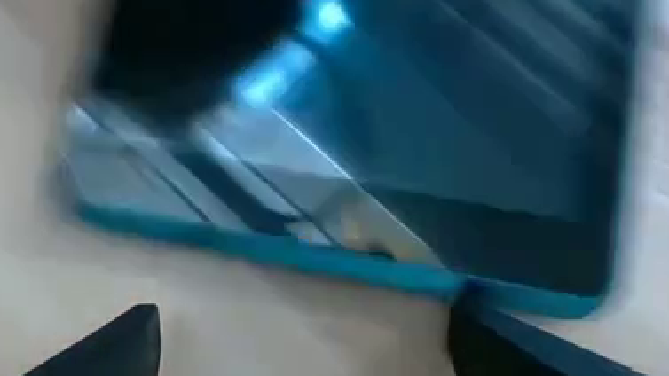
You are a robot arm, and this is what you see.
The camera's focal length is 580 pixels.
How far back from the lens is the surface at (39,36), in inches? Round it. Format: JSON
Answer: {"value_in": 5}
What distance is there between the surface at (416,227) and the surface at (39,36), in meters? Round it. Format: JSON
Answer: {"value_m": 0.09}
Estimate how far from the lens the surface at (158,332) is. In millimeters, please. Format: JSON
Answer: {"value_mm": 99}
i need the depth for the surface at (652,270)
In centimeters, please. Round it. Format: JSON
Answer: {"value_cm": 12}
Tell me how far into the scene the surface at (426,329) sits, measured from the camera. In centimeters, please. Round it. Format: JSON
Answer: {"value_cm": 11}
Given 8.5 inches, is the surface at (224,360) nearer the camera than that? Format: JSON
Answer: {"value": true}
